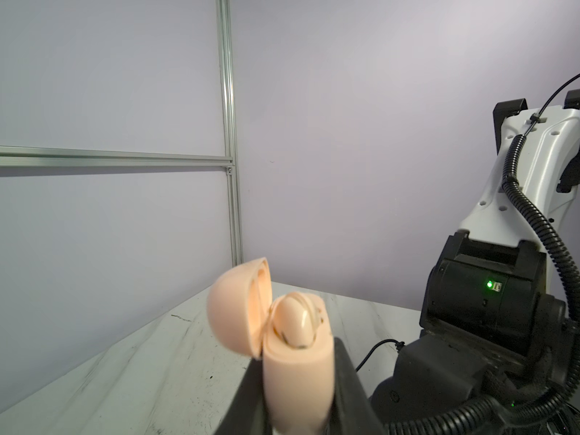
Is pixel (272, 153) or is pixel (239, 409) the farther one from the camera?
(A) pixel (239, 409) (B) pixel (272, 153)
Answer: B
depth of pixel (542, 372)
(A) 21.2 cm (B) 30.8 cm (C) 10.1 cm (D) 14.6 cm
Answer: D
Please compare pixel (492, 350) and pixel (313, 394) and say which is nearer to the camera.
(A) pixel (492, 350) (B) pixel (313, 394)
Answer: B
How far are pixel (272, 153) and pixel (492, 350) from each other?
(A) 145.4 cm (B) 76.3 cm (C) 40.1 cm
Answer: B
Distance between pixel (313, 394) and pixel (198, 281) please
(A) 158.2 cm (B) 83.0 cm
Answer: B
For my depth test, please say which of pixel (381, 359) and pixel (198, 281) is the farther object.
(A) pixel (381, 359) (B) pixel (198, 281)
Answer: B
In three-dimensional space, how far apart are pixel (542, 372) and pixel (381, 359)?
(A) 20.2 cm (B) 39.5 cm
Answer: B
